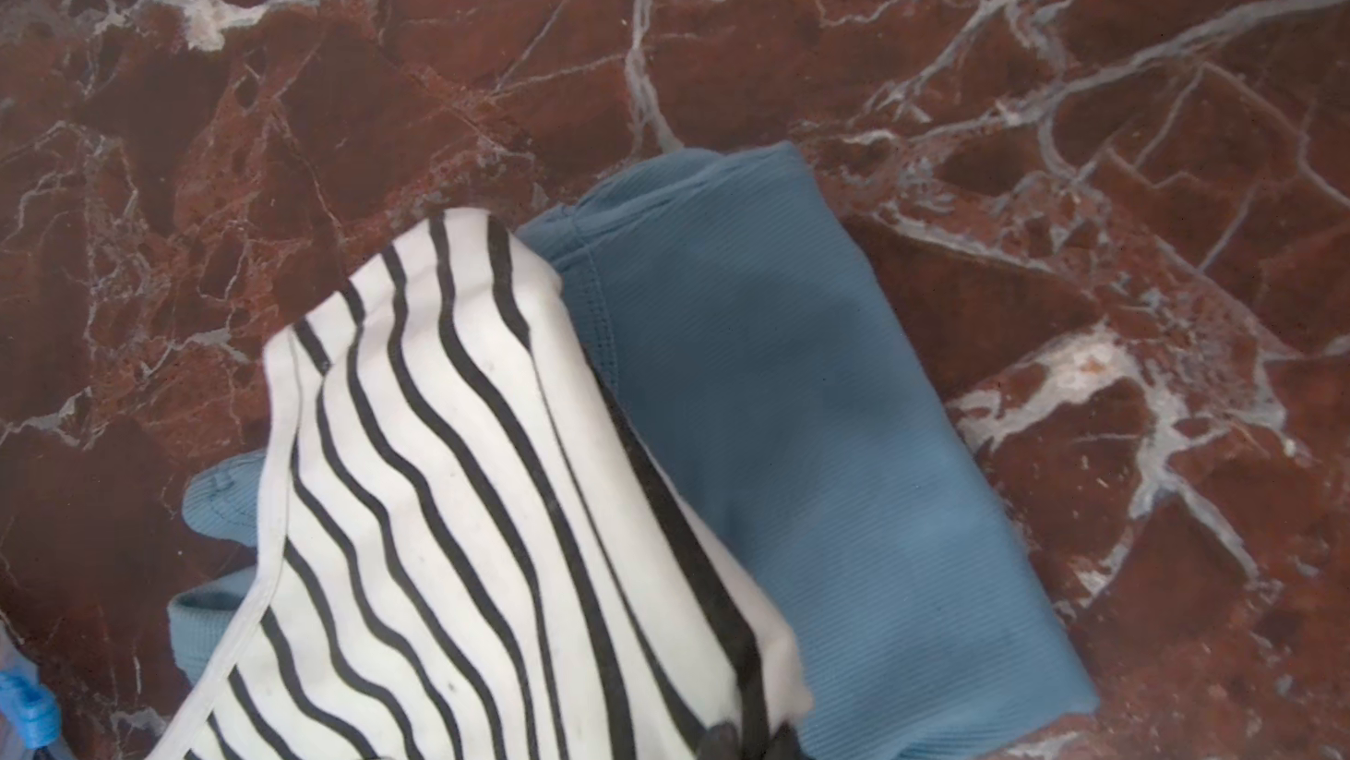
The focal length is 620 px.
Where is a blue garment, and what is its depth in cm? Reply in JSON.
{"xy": [736, 326], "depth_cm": 18.2}
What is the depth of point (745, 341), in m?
0.182
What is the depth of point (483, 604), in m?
0.164
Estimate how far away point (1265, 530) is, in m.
0.171
